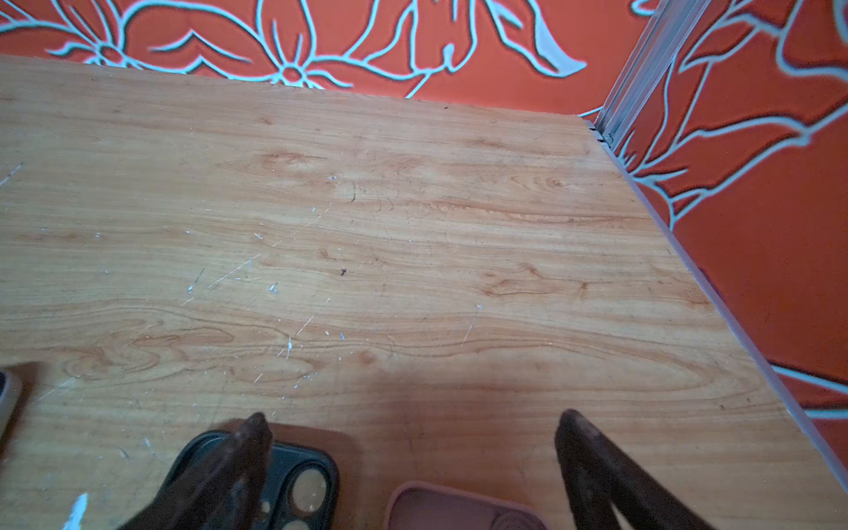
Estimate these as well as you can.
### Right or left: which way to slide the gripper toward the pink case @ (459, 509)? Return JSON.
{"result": "right"}

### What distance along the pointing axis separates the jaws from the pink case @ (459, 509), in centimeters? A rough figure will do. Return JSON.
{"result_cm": 1}

